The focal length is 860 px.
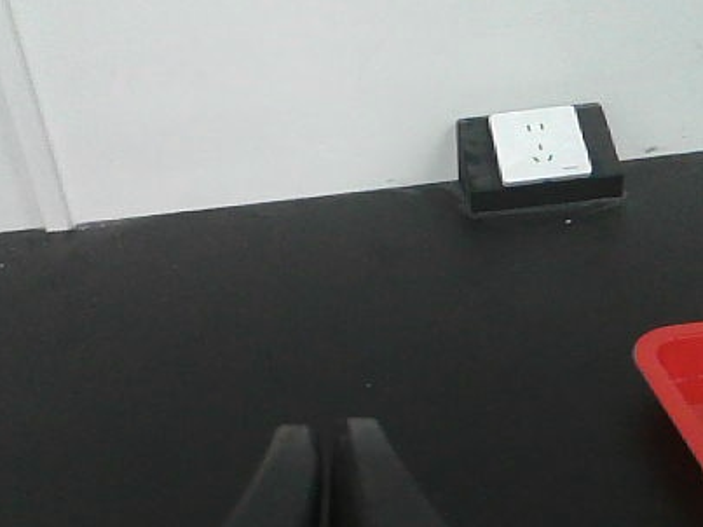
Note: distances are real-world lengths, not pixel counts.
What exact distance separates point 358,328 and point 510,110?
1.107 ft

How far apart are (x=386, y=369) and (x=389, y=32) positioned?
14.85 inches

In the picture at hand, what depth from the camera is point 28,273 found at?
82.4cm

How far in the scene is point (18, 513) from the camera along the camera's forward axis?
52.9cm

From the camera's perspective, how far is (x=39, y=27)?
829mm

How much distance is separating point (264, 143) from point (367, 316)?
0.924 feet

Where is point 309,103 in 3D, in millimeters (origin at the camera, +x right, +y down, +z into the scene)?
(-42, -163, 878)

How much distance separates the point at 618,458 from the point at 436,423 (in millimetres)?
113

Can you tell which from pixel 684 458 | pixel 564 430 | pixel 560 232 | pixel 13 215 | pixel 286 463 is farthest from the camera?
pixel 13 215

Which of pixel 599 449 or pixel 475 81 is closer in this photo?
pixel 599 449

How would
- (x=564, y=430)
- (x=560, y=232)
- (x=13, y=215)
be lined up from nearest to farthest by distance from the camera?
(x=564, y=430), (x=560, y=232), (x=13, y=215)

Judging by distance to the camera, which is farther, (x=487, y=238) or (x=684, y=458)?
(x=487, y=238)

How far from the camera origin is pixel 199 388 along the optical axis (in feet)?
2.057

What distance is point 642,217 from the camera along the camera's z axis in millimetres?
800

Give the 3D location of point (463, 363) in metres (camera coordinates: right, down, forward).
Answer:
(0.080, 0.072, 0.620)

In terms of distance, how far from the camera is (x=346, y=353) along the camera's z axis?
0.648 metres

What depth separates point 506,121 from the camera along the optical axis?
0.866 metres

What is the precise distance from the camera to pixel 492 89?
0.881m

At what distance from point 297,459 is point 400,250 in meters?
0.690

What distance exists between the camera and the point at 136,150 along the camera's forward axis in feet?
2.923

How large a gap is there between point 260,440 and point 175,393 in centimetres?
9.2

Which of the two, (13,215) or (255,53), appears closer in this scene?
(255,53)

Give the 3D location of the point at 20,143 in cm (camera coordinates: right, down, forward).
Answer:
(-33.8, -12.2, 87.7)
